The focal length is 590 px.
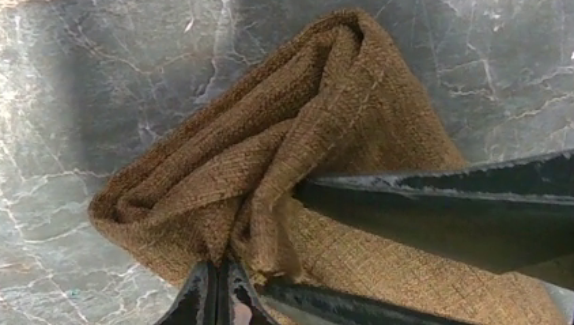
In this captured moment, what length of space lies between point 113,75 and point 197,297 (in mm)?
65

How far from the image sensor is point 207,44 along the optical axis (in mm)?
151

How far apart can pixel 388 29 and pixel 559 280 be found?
7.7 centimetres

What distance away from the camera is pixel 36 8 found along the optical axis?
13.4cm

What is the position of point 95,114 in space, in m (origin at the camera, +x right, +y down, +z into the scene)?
(-0.050, -0.012, 0.150)

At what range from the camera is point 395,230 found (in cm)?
14.6

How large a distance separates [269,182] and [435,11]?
6.9 centimetres

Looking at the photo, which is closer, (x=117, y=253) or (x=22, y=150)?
(x=22, y=150)

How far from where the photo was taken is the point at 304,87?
154mm

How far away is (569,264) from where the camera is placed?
0.439 ft

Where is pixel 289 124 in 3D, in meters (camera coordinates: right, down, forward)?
(0.000, -0.009, 0.149)

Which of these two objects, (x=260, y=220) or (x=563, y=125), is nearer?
(x=260, y=220)

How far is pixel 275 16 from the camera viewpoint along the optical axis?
15.3cm

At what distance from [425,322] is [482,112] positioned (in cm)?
9.4

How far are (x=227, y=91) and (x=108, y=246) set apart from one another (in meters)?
0.059

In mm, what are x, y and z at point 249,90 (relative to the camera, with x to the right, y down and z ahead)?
(-10, -19, 157)

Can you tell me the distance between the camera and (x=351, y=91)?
0.484 feet

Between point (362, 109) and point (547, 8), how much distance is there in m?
0.068

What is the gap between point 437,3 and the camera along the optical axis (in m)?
0.166

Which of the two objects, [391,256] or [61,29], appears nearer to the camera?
[61,29]

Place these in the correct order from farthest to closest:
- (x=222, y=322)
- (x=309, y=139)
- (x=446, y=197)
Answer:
(x=309, y=139), (x=446, y=197), (x=222, y=322)

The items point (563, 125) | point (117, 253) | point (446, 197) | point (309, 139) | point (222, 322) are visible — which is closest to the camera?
point (222, 322)

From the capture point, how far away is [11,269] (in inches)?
6.44
